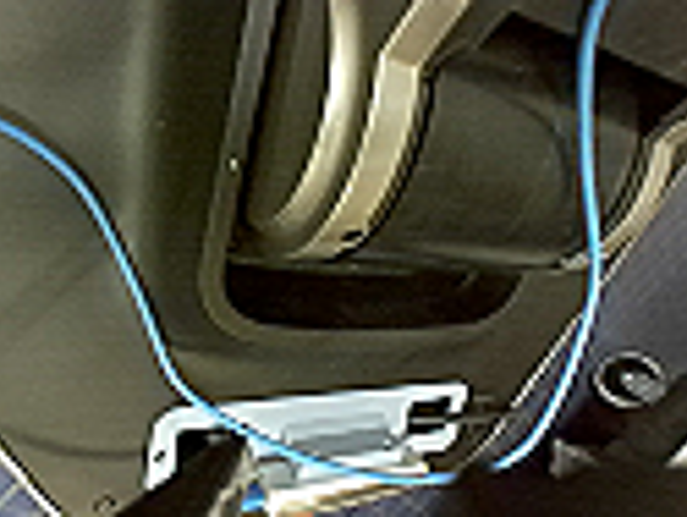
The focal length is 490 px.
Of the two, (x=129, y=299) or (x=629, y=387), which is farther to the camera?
(x=629, y=387)

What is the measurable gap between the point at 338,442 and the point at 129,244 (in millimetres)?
168

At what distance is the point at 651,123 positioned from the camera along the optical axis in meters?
0.216

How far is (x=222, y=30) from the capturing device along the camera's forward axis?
0.184 m

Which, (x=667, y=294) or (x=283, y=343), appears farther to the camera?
(x=667, y=294)

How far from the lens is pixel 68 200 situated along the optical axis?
19.3cm

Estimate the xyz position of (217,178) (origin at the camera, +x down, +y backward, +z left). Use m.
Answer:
(-0.032, -0.194, 0.051)

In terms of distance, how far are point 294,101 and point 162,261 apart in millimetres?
93

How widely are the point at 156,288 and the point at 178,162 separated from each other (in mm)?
59

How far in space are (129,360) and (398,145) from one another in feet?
0.525

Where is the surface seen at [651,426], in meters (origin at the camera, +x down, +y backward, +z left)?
(0.346, -1.046, -0.630)

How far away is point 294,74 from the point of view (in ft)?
0.581

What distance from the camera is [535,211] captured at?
0.205 m

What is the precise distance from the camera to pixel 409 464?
303mm

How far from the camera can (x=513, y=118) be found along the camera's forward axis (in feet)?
0.586

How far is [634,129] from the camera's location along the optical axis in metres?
0.217

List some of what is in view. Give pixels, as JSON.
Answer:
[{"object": "blue cable", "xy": [129, 277]}]
